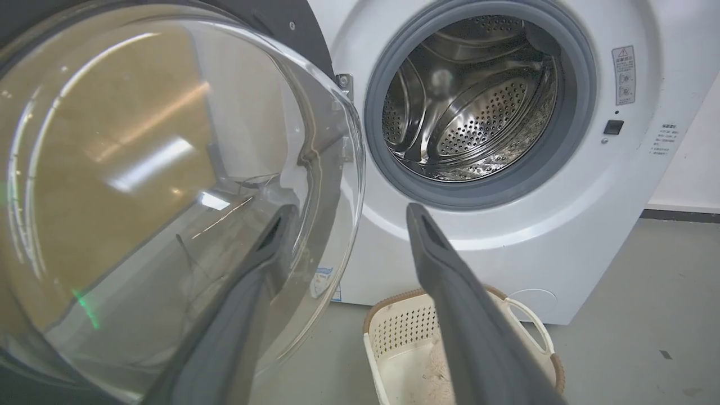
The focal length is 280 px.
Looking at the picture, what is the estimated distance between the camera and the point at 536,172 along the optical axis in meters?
0.450

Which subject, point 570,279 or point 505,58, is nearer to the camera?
point 570,279

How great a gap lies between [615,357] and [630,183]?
0.421 metres

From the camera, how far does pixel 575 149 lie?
41.9 centimetres

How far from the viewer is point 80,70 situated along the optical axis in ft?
0.507

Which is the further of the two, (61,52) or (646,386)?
(646,386)

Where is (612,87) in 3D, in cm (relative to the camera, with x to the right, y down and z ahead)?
(35.7, -15.5, 36.5)

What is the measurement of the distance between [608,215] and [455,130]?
0.440 metres

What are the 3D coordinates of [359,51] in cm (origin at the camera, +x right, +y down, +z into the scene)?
(0.3, -21.2, 39.4)

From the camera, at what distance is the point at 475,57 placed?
2.252ft

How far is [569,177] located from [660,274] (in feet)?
2.178

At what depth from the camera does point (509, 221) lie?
1.642ft

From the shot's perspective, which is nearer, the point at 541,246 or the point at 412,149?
the point at 541,246

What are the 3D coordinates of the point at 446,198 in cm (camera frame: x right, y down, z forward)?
(16.3, 0.1, 50.2)

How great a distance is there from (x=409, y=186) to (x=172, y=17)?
40.1 cm

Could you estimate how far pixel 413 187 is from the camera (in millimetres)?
501

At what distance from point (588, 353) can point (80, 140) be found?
877 millimetres

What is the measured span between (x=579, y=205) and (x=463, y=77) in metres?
0.440

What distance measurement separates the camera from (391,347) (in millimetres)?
577

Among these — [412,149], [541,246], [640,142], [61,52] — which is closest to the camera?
[61,52]

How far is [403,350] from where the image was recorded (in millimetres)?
587

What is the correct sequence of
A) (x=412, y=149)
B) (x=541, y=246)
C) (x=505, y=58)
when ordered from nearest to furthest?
(x=541, y=246), (x=505, y=58), (x=412, y=149)

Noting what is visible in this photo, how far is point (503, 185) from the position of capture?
1.584 feet
